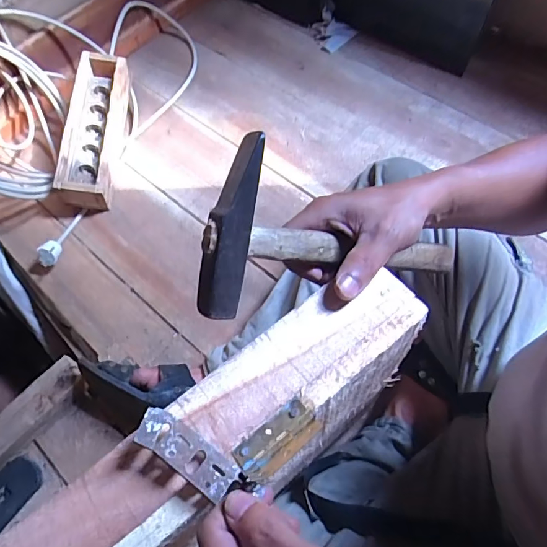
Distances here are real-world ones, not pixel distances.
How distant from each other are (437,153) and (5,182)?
78.4cm

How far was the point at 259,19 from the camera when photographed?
1.011 metres

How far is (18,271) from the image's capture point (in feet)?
2.656

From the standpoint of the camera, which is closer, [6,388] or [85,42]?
[85,42]

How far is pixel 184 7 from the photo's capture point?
1.023 metres

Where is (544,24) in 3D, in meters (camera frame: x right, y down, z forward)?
(0.493, -0.454, 0.783)

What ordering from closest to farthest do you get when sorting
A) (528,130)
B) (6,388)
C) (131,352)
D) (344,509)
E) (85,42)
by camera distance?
(344,509) < (131,352) < (528,130) < (85,42) < (6,388)

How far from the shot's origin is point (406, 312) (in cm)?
28.5

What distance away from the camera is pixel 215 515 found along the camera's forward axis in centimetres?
22.9

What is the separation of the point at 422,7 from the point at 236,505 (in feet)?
3.579

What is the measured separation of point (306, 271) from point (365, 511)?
28.3 cm

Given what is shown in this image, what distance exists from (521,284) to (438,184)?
0.278 meters

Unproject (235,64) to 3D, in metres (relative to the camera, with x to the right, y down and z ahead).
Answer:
(-0.084, -0.464, 0.954)

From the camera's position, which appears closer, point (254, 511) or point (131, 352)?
point (254, 511)

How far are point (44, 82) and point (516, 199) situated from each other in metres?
0.927

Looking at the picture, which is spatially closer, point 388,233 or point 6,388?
point 388,233

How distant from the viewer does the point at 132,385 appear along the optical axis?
0.595 meters

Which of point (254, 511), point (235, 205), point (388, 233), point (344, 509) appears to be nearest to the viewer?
point (254, 511)

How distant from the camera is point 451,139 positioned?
0.822 meters

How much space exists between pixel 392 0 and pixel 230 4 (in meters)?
0.386

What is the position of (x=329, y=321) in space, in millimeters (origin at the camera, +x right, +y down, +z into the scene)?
(37, 32, 288)

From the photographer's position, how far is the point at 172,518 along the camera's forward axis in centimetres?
24.0

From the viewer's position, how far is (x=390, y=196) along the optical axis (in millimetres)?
315
